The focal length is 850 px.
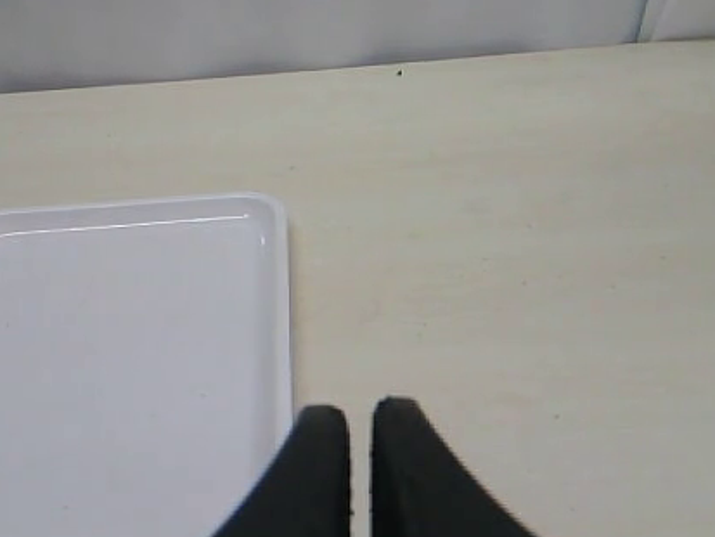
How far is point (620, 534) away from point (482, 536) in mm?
279

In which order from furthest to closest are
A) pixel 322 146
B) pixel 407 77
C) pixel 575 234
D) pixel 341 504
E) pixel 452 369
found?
1. pixel 407 77
2. pixel 322 146
3. pixel 575 234
4. pixel 452 369
5. pixel 341 504

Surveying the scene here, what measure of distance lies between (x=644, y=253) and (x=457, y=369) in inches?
5.79

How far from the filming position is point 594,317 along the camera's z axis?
17.36 inches

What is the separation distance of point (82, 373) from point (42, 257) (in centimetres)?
11.5

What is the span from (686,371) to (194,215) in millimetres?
293

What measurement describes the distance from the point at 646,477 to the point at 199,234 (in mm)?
286

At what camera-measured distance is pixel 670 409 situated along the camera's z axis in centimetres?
38.6

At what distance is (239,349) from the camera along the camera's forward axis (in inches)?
16.78

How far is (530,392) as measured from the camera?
397 millimetres

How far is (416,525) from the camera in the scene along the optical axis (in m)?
0.082

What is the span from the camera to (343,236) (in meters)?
0.510

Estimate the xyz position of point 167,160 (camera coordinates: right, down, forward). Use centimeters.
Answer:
(-13.5, -7.7, 60.0)

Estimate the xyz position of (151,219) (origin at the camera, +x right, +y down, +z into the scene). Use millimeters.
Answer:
(-128, -31, 526)

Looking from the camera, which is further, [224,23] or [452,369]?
[224,23]

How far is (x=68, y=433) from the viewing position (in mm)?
381

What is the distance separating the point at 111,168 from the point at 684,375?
0.393m

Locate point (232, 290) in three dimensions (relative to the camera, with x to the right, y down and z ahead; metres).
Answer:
(-0.069, 0.012, 0.467)

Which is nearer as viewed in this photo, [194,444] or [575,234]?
[194,444]

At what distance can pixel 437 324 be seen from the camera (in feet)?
1.440

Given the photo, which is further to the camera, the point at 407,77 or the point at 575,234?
the point at 407,77

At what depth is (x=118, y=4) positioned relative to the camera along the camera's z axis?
2.233ft

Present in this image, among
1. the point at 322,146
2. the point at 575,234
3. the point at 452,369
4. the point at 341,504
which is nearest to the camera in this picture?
the point at 341,504
